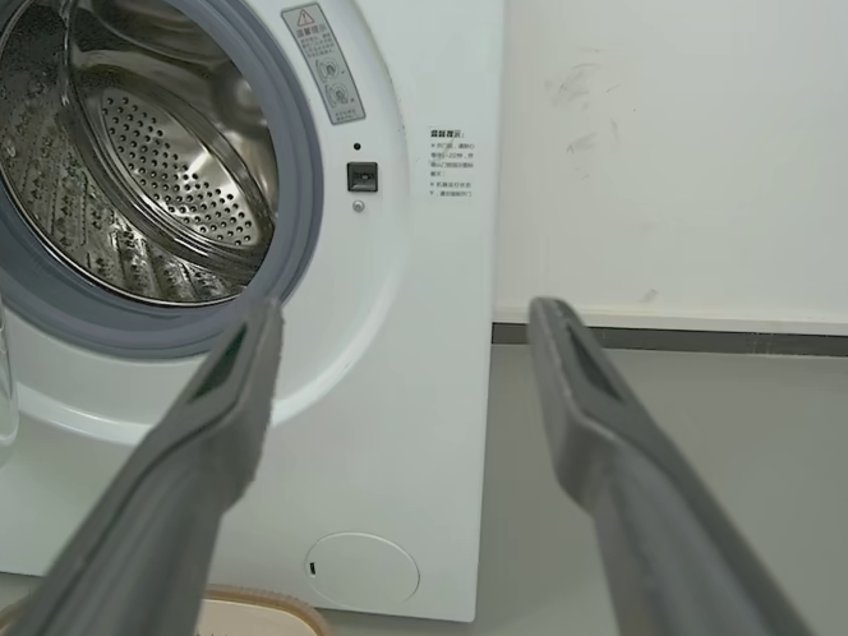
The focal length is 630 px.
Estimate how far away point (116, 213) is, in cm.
86.8
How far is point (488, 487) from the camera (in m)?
0.84
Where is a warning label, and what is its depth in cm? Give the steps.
Location: (304, 17)
Edges: (299, 6), (352, 121)
Size in pixels = √((352 - 299)² + (121 - 6)²) = 127 px
Actual size ≈ 8.2 cm
Distance from the camera = focal length × actual size / size in pixels = 630 × 8.2 / 127 = 40.7 cm
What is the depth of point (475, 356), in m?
0.49
